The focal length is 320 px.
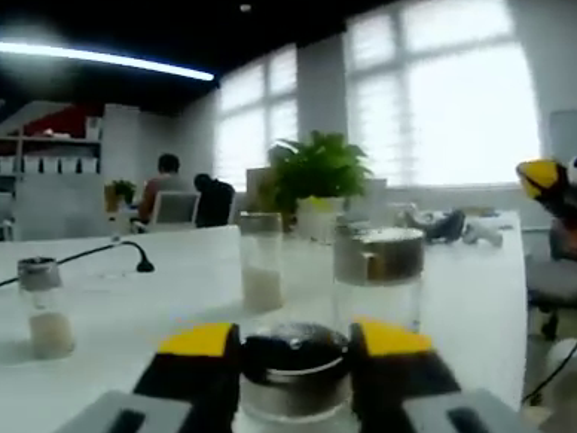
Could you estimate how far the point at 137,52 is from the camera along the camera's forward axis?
11.435ft

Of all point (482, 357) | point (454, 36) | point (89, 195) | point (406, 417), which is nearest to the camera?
point (406, 417)

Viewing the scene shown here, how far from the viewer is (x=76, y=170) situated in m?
4.03

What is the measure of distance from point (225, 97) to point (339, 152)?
145.74 inches

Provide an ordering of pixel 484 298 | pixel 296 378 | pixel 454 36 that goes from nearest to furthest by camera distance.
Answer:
pixel 296 378 < pixel 484 298 < pixel 454 36

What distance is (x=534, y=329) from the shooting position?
3.958 feet

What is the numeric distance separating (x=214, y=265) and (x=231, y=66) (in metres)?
4.23

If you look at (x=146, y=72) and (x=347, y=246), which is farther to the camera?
(x=146, y=72)

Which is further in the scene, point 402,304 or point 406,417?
point 402,304

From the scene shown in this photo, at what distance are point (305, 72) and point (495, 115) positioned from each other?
6.832 feet

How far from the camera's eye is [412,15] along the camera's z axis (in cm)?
222.3

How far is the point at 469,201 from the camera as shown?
2106 mm

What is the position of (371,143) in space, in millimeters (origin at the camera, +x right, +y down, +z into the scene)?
(747, -652, 2689)

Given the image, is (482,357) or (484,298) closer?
(482,357)

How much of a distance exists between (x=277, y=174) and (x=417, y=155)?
1.72 metres

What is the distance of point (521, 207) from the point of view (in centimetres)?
181.5

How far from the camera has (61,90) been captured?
12.311 feet

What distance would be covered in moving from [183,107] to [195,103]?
44.6cm

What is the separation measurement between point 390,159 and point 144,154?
13.547 feet

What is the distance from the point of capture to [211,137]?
14.818 ft

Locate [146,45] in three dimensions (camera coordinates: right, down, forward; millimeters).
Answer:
(-1911, -2209, 3349)

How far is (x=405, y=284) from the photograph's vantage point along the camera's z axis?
0.16 meters

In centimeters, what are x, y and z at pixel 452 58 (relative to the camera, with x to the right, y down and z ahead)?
(135.8, -127.1, 205.8)
